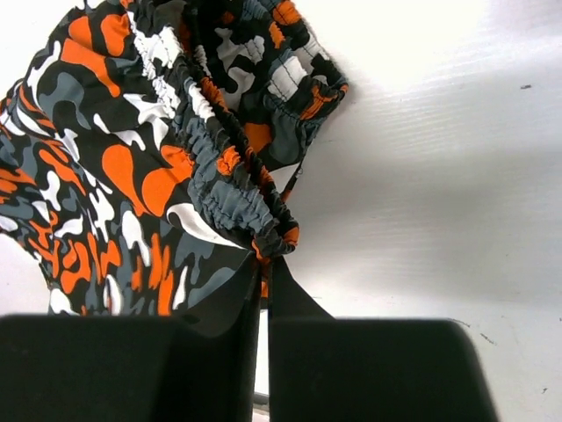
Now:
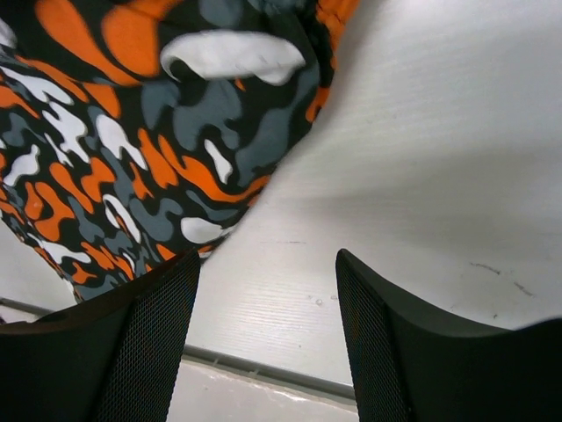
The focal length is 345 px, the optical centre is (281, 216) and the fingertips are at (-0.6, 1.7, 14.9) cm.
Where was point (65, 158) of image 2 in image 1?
[95, 232]
